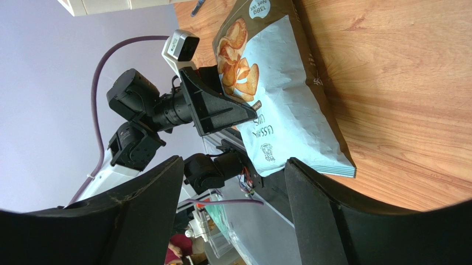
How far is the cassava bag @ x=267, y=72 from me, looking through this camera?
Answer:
Close to 0.270 m.
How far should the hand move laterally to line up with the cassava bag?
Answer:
It comes to 0.040 m to the right.
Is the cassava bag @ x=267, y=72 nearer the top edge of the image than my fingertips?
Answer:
Yes.
